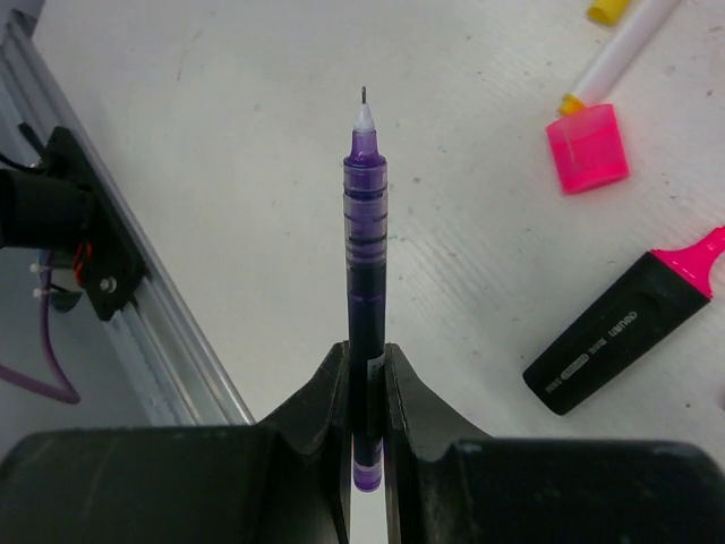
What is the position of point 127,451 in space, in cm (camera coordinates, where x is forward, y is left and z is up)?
(3.3, 1.8, -1.3)

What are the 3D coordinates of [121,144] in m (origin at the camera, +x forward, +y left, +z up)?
(0.388, 0.219, 0.118)

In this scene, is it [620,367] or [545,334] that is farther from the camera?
[545,334]

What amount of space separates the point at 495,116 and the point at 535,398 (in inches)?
5.27

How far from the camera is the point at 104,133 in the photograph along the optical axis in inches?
15.88

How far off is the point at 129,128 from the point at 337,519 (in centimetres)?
40.0

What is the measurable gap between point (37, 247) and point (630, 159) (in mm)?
422

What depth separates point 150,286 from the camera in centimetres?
35.7

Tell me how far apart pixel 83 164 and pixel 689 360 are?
46.6 centimetres

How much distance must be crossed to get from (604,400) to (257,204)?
23.0 cm

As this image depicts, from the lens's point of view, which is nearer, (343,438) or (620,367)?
(343,438)

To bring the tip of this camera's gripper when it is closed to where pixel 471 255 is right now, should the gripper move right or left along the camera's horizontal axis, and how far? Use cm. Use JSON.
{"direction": "right", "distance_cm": 5.1}

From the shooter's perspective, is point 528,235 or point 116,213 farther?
point 116,213

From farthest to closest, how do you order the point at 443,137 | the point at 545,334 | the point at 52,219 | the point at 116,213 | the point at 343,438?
the point at 116,213
the point at 52,219
the point at 443,137
the point at 545,334
the point at 343,438

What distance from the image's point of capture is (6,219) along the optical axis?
1.078ft

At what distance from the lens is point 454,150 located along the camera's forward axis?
8.82 inches

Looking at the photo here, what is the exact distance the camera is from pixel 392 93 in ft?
0.799

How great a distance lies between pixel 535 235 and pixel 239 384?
214 millimetres

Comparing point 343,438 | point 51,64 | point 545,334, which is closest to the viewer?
point 343,438

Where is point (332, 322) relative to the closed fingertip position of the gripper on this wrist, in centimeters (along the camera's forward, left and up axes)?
(11.4, 2.2, -0.8)

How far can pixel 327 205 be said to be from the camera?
26.6 cm

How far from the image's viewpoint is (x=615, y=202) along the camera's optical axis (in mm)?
186

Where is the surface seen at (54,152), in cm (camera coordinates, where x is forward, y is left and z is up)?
(41.5, 29.9, 11.9)

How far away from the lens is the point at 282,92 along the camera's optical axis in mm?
287

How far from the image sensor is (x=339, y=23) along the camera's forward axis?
0.264 m

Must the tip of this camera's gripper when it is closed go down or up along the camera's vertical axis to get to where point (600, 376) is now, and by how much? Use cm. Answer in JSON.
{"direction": "down", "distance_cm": 2.1}

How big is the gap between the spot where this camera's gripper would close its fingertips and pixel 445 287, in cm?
8.7
